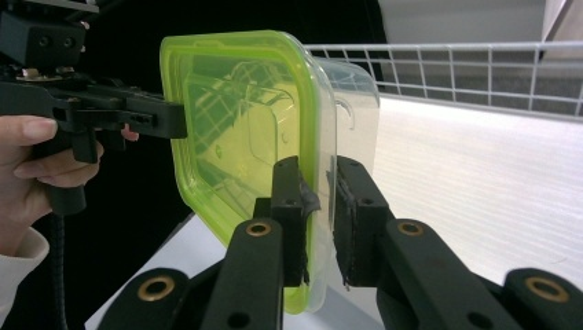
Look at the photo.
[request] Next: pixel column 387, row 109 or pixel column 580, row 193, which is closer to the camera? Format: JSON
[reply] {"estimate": "pixel column 580, row 193"}
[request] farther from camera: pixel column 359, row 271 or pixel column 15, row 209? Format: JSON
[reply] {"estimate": "pixel column 15, row 209"}
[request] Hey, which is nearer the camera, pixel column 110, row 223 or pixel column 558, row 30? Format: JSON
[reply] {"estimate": "pixel column 110, row 223"}
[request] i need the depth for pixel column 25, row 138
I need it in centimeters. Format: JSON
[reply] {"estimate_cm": 17.8}
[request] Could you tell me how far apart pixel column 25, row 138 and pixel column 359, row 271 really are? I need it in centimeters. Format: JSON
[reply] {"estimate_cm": 20.8}
